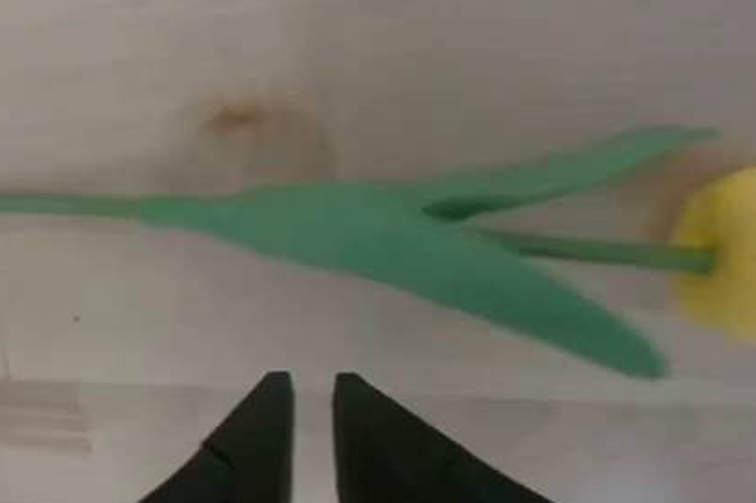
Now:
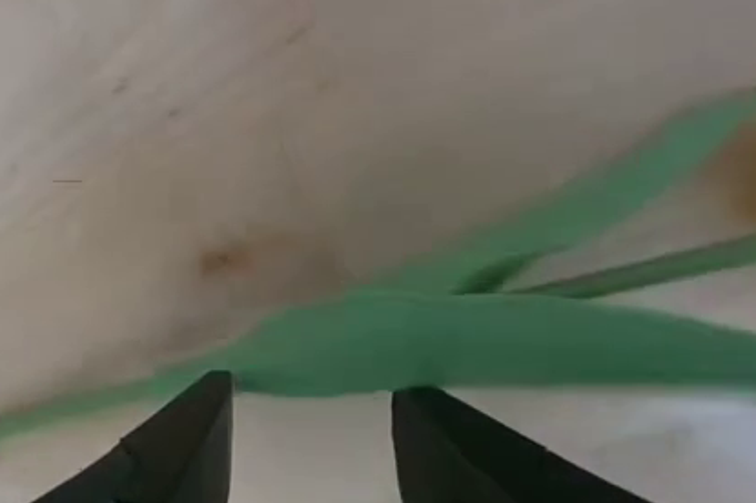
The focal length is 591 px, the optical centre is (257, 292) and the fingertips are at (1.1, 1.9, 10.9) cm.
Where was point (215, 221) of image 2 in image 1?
[244, 77]
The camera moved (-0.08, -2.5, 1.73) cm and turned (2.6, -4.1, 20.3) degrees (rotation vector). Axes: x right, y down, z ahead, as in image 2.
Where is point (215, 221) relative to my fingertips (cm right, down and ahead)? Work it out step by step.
Match in image 1: (244, 77)
Lens distortion: small
With the camera's turn undone = (244, 77) rotated by (-2.6, 4.1, -20.3) degrees = (217, 117)
Disparity in y = 117 - 221 = -104 px
Pixels from centre = 117 - 292 = -175 px
Depth = (focal length · move down - pixels from centre · move ahead) / disparity = (591 · (-2.5) - (-175) · 1.73) / (-104) = (-1477.5 - (-302.75)) / (-104) = -1174.75 / (-104) = 11.3 cm
Right of the camera = (x - centre x) · depth / focal length = (215 - 257) · 11.3 / 591 = -0.8 cm
Down from the camera = (y - centre y) · depth / focal length = (221 - 292) · 11.3 / 591 = -1.4 cm
Offset = (right, down, depth) - fingertips = (-0.8, -1.4, 11.3) - (1.1, 1.9, 10.9) = (-1.9, -3.3, 0.4) cm
Is that point where the fingertips would close? no
